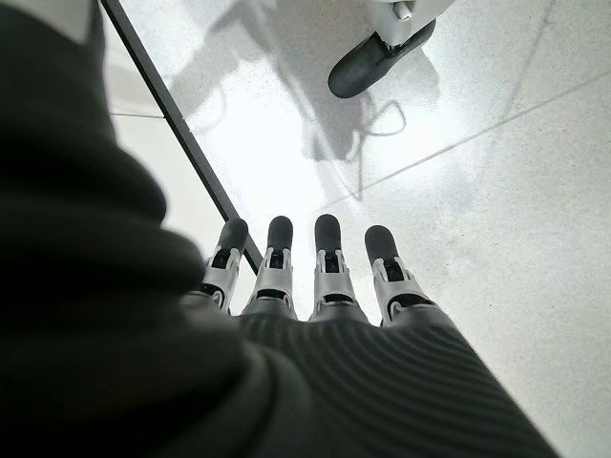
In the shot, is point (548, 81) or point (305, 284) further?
point (305, 284)

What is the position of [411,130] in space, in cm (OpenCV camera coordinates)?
(22.6, -17.6, 49.7)

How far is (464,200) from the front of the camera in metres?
0.500

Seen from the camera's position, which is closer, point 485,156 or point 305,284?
point 485,156

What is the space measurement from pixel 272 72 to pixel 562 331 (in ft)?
2.340

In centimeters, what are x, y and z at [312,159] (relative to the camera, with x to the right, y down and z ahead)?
(6.1, -14.2, 56.8)

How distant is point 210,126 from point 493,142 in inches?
20.50

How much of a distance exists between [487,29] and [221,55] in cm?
45.8

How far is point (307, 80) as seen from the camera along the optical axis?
0.538m

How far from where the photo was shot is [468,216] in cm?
50.3

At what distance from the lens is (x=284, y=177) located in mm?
589

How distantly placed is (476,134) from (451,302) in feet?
1.025

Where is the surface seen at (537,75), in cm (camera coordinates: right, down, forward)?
(38.3, -23.3, 42.0)

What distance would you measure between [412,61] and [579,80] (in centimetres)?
23.8

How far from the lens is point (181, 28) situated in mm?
576

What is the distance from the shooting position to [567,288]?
47.9 centimetres

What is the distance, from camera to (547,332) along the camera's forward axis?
507 millimetres

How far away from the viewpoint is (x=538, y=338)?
0.515 m

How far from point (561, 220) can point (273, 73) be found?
561 millimetres

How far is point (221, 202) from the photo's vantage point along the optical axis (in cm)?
59.1
